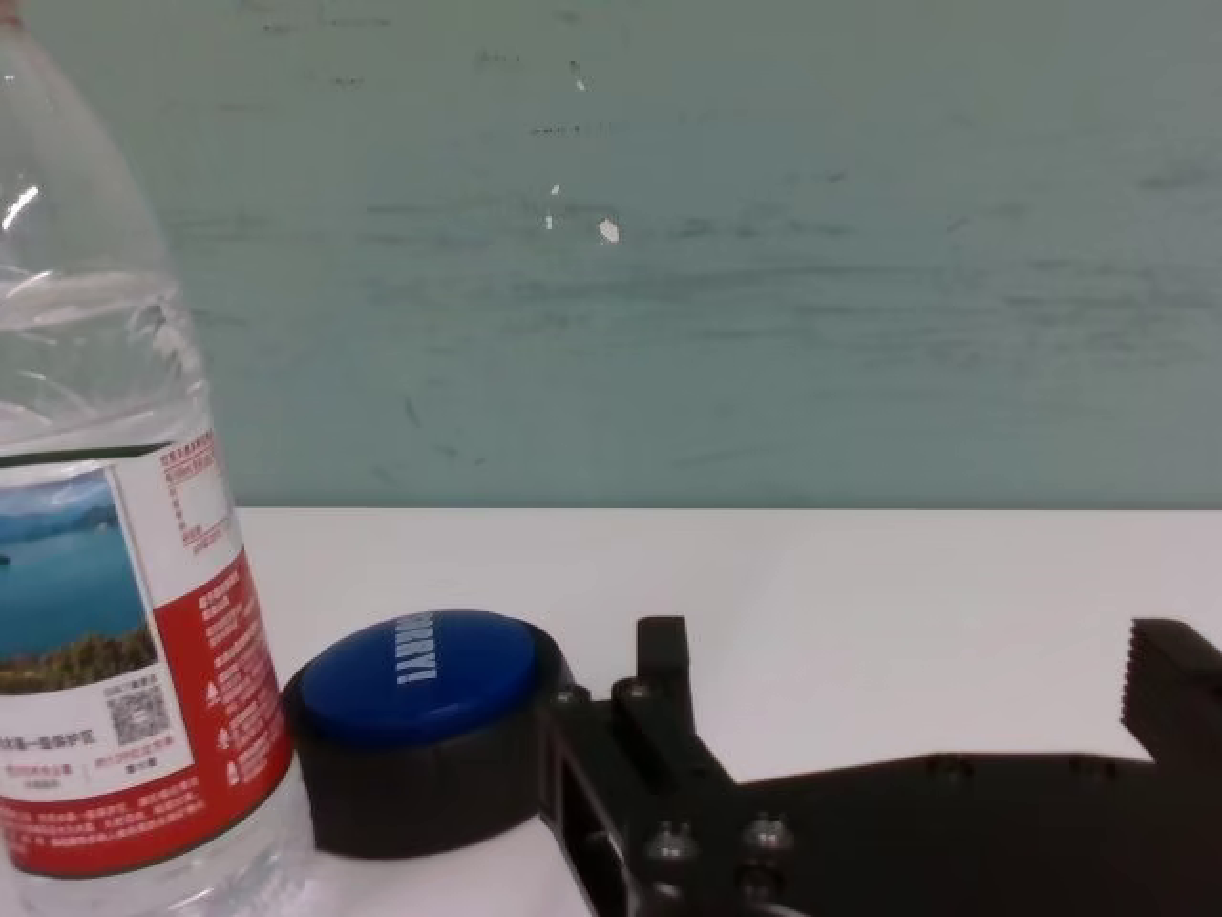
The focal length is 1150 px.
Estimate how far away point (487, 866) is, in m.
0.29
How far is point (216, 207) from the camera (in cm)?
53.2
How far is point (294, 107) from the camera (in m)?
0.51
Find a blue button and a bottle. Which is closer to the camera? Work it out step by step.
Blue button: at (417, 679), depth: about 30.5 cm
Bottle: at (155, 797), depth: about 23.8 cm
Depths: 23.8 < 30.5
Closer: bottle
